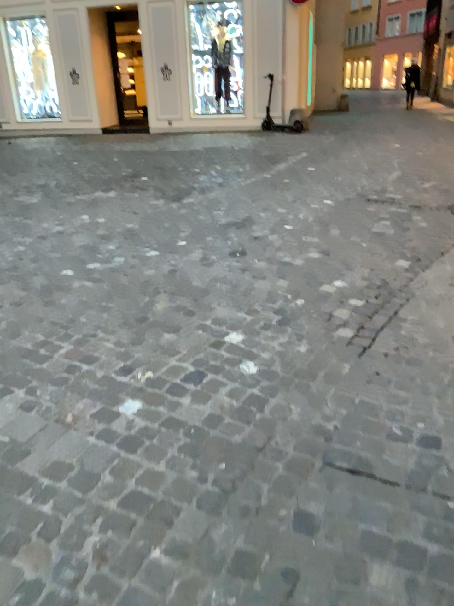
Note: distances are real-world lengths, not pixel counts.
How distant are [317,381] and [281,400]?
22 cm

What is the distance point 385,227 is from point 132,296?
7.78 feet

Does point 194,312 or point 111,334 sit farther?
point 194,312

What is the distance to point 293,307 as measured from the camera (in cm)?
293

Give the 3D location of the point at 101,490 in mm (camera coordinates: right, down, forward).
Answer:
(-414, 645, 1675)

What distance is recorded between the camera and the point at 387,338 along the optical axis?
2570 mm

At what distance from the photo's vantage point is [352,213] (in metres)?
4.75

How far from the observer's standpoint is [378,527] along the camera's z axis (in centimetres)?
149

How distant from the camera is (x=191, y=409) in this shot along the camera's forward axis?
81.3 inches

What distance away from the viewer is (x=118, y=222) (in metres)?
4.77

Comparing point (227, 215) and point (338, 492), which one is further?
point (227, 215)

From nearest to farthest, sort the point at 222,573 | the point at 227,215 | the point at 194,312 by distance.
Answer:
the point at 222,573 → the point at 194,312 → the point at 227,215

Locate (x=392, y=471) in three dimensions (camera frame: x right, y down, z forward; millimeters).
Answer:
(564, 591, 1702)

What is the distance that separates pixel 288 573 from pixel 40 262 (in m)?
3.14

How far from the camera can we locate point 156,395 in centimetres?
215

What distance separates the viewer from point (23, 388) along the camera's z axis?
88.0 inches

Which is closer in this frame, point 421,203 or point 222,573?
point 222,573

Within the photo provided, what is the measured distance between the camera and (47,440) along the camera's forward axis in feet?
6.24

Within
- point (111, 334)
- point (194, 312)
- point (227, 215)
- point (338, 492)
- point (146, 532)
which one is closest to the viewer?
point (146, 532)

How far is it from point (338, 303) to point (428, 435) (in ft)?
4.02

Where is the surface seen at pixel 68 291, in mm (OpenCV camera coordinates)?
(-1024, -34, 3268)

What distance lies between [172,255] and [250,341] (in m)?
1.43

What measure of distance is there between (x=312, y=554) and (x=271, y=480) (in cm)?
31
